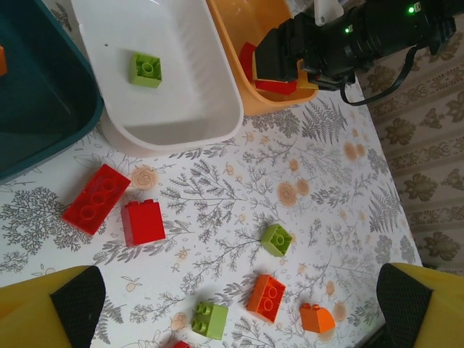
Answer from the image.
Sliding the green lego at [146, 69] toward the orange lego at [265, 297]? Push it left or right, as the camera sees it?
(a) right
(b) left
(a) right

Taking horizontal pixel position as a number rising toward the right, does the green lego at [146, 69] score lower than the orange lego at [265, 297]?
(a) no
(b) yes
(b) yes

